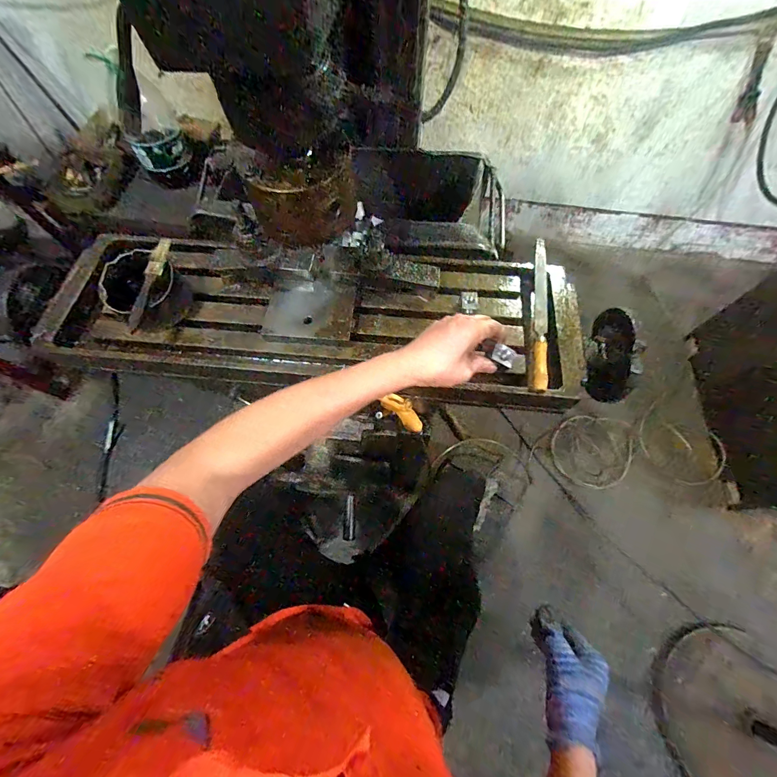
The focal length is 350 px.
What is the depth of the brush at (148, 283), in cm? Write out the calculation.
Edges: (166, 238), (130, 332)
Actual span across the line of sight ≈ 14.2 cm
Apparent span = √((166 - 130)² + (332 - 238)²) = 101 px
Distance from the camera = focal length · actual span / apparent span = 350 · 14.2 / 101 = 49.2 cm
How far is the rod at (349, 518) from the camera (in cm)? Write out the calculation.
Edges: (349, 494), (348, 542)
Actual span across the line of sight ≈ 8.7 cm
Apparent span = √((349 - 348)² + (542 - 494)²) = 48 px
Distance from the camera = focal length · actual span / apparent span = 350 · 8.7 / 48 = 63.4 cm
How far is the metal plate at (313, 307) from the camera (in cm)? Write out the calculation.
Edges: (266, 308), (353, 314)
Actual span across the line of sight ≈ 12.9 cm
Apparent span = √((353 - 266)² + (314 - 308)²) = 87 px
Distance from the camera = focal length · actual span / apparent span = 350 · 12.9 / 87 = 51.9 cm
